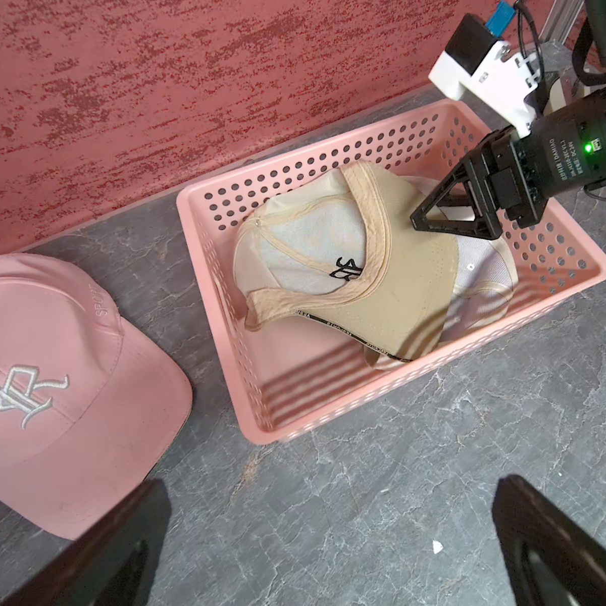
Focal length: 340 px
- Forward distance along the tool axis, fingertips to the pink fabric baseball cap near (9,380)? Measure in cm. No need to be exact.
- Approx. 14 cm.
- I need to line up with the pink perforated plastic basket near (299,375). How far sideways? Measure in cm. No need to be exact.
- 3 cm left.
- Fingertips to the black logo near (350,270): how far? Measure in cm. No need to be exact.
- Approx. 29 cm.
